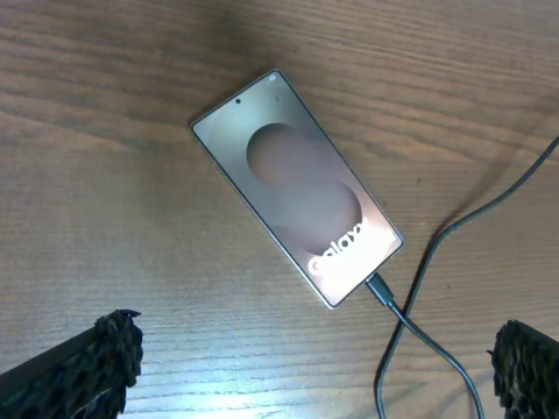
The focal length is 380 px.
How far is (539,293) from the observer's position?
0.32m

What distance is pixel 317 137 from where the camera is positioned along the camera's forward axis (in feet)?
0.90

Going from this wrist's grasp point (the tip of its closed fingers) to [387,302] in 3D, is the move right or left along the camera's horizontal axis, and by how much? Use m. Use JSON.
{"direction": "right", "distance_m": 0.074}

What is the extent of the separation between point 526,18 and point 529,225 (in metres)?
0.20

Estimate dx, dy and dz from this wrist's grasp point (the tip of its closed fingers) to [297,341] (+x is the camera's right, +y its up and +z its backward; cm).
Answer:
(0.5, -6.0, -17.4)

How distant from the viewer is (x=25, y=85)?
9.62 inches

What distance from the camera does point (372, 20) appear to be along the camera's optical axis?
30.2 centimetres

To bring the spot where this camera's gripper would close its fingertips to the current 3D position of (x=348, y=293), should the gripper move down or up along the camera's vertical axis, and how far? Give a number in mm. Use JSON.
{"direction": "down", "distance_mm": 28}

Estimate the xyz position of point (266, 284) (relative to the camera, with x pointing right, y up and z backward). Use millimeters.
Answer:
(-9, -53, -267)

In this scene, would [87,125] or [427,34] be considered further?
[427,34]

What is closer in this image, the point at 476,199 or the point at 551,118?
the point at 476,199

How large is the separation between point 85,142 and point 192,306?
4.89 inches

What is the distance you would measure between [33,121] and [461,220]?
315mm

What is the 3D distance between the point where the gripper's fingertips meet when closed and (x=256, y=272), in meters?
0.17

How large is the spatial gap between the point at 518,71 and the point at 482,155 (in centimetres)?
9.6

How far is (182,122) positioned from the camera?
0.26 metres

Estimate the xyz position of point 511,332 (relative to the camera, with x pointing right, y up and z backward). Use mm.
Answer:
(56, -30, -85)

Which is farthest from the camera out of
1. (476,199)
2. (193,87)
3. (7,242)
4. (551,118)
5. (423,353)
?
(551,118)

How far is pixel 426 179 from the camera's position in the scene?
0.993 feet

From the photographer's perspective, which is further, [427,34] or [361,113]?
[427,34]

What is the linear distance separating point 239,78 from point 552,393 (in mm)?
256

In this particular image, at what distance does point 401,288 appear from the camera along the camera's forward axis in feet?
0.95

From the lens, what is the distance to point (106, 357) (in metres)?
0.09

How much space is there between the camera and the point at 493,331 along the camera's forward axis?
0.31 m

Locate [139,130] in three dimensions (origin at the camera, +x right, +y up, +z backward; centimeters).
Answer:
(-9.1, 5.1, -25.7)

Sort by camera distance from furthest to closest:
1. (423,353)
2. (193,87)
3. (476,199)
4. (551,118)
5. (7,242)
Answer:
(551,118), (476,199), (423,353), (193,87), (7,242)

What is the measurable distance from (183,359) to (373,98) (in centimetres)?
23.5
